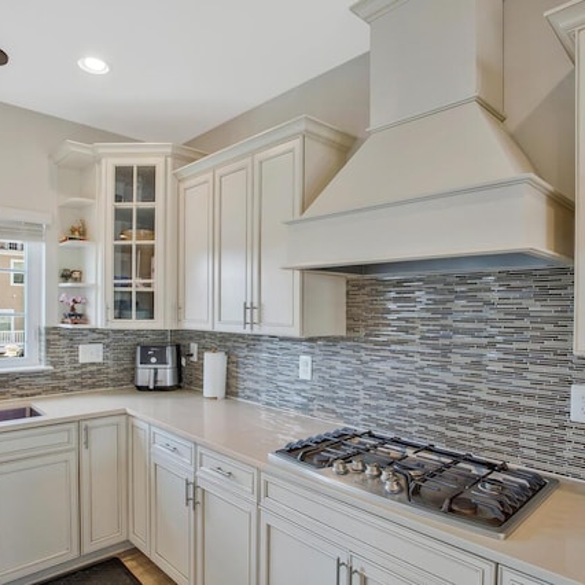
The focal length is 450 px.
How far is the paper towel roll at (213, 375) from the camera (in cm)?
276.0
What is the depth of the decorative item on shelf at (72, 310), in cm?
290.2
